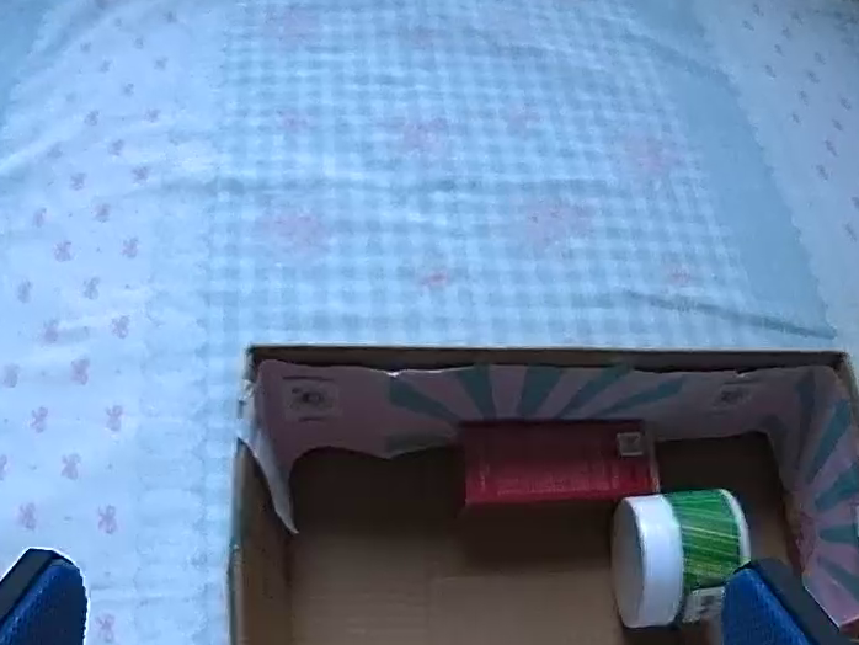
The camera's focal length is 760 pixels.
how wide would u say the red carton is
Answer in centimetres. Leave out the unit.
4.2

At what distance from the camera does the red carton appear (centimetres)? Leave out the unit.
37.4

